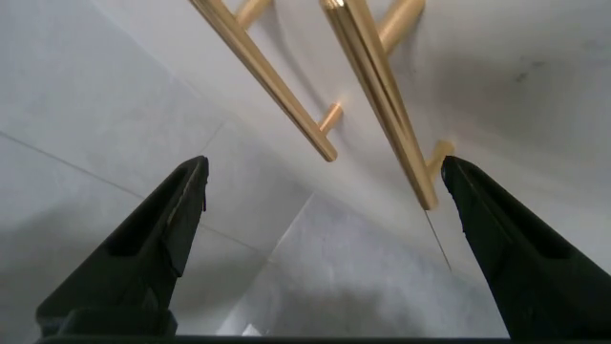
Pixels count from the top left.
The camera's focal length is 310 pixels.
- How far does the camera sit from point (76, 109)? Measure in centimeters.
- ~45.2 cm
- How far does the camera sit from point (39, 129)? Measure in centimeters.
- ~43.3 cm
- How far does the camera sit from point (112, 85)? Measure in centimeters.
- ~47.1 cm
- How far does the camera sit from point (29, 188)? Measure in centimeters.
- ~45.1 cm
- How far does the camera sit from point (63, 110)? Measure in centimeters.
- ~44.3 cm
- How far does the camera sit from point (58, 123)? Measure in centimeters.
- ~44.4 cm
